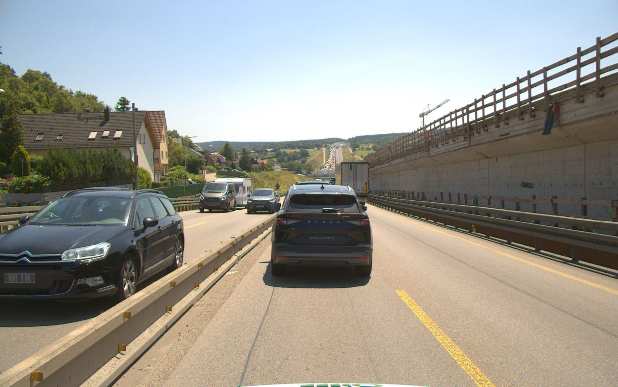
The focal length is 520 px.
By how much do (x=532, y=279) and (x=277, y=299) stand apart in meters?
4.65

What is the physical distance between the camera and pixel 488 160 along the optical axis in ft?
94.5

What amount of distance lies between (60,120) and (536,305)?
7074 centimetres

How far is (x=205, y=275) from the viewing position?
7.93 m

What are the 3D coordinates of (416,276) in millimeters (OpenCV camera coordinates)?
(1866, 1487, 9432)

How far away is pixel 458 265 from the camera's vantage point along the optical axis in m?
10.8

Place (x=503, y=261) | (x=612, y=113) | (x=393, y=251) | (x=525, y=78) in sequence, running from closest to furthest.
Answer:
(x=503, y=261) → (x=393, y=251) → (x=612, y=113) → (x=525, y=78)

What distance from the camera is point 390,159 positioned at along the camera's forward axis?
5688 cm

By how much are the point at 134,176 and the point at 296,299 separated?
161ft

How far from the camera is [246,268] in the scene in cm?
1019

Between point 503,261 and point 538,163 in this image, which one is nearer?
point 503,261

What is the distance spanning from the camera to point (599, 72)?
51.4 feet

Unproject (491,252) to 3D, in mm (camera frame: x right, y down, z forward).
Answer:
(4494, 1490, 13192)

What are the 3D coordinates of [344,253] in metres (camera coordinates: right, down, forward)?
(0.49, 0.96, 8.31)

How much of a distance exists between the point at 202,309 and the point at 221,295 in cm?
76

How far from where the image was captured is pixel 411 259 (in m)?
11.7

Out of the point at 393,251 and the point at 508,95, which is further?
the point at 508,95

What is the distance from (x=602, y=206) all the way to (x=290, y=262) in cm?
1399

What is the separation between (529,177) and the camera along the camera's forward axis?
23.5 meters

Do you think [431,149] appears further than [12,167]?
No

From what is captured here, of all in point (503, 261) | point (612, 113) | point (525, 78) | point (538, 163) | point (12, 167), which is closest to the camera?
point (503, 261)

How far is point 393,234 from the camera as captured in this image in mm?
17925

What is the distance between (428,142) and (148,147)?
152 feet
